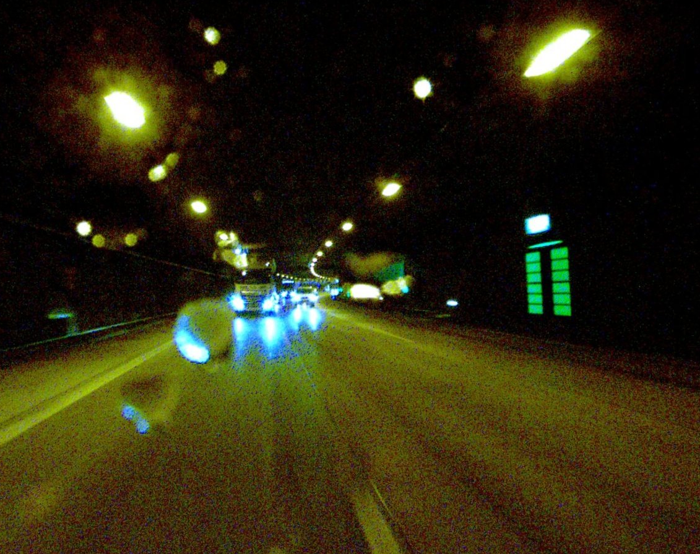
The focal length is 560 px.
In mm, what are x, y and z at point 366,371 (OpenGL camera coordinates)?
(287, -1886, -11386)

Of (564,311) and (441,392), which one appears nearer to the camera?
(441,392)

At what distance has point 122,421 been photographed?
6950mm

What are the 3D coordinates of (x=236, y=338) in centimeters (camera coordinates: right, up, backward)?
(-398, -214, -1930)

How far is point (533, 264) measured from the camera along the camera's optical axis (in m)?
20.8

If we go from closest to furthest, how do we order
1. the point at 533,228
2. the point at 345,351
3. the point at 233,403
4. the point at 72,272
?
the point at 233,403
the point at 345,351
the point at 72,272
the point at 533,228

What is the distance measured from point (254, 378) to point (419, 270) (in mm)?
26413

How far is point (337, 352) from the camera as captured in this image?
47.7 ft

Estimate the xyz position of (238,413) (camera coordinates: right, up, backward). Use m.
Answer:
(-1.53, -1.86, -7.50)

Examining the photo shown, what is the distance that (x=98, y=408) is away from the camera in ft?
25.5

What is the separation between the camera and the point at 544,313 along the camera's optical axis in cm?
2025

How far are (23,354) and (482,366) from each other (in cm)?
1115

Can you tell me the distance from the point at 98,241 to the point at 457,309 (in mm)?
17341

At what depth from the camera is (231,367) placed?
39.7 ft

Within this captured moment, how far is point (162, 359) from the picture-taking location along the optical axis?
44.2ft

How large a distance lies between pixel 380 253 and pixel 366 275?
10.8m

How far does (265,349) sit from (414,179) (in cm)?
760

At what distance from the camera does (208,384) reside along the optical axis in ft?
32.0

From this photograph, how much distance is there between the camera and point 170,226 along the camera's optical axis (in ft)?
85.4

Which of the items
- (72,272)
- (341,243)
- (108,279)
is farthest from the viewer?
(341,243)

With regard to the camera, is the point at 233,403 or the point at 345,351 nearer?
the point at 233,403

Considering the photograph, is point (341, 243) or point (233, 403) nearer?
point (233, 403)

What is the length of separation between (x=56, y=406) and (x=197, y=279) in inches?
1640
